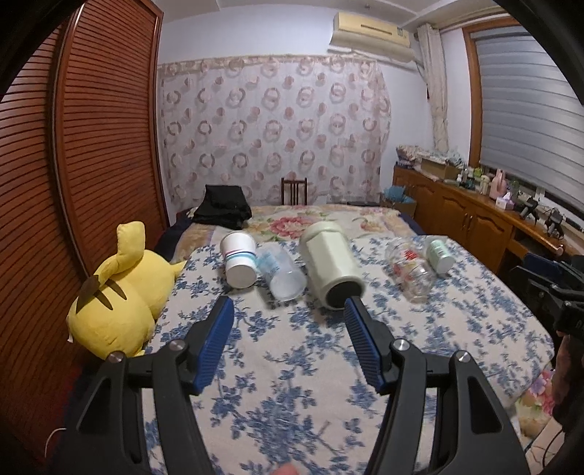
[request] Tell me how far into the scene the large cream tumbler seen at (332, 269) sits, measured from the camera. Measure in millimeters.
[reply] 295 mm.
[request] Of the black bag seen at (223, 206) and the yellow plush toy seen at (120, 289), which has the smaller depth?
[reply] The yellow plush toy.
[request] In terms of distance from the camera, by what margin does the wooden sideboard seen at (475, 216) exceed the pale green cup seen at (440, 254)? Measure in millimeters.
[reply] 767 mm.
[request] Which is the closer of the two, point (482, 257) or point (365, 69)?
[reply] Point (482, 257).
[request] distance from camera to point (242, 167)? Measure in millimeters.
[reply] 2011 mm.
